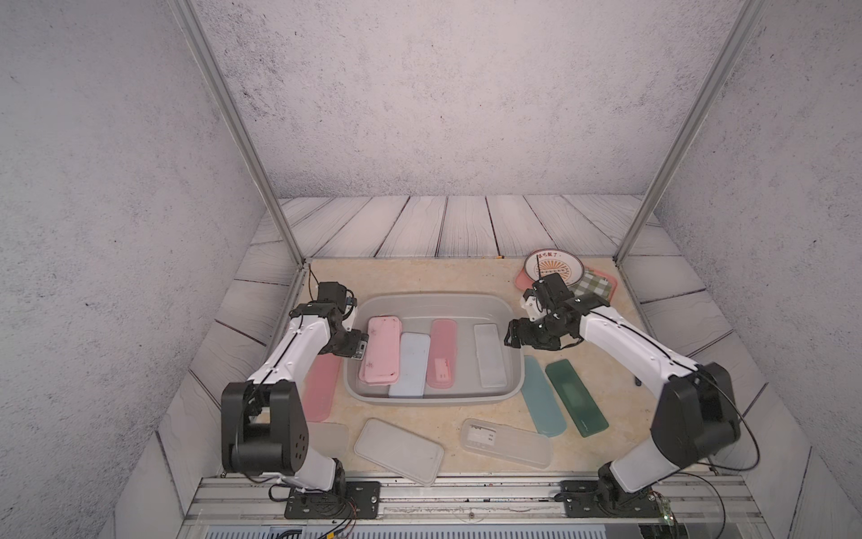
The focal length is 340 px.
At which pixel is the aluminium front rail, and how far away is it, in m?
(506, 505), 0.741 m
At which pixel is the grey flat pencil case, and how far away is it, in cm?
(419, 458), 78.2 cm
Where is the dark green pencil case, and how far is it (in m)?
(590, 421), 0.839 m
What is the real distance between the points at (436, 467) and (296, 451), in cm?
40.9
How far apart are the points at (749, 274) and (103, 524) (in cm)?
131.1
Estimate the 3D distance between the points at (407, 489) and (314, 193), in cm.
87.0
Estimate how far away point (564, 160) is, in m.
0.990
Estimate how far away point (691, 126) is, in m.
0.881
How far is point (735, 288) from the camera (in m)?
0.787
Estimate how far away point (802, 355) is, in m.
0.640
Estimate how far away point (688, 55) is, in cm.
79.0
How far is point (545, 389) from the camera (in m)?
0.914
